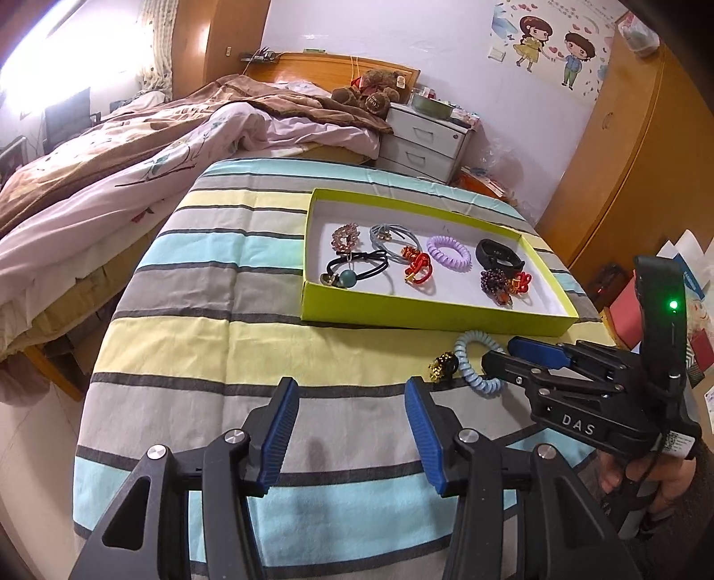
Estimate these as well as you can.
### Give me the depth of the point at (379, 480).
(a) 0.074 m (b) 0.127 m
(b) 0.127 m

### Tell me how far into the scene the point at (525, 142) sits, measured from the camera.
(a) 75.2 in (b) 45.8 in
(b) 45.8 in

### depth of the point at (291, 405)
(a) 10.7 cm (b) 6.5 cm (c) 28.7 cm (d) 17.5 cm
(a) 10.7 cm

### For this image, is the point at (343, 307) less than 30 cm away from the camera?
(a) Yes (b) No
(a) Yes

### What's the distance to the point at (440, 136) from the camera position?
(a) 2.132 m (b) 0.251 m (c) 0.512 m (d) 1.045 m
(d) 1.045 m

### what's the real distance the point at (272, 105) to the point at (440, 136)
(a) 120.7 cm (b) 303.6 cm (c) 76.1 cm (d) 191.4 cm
(c) 76.1 cm

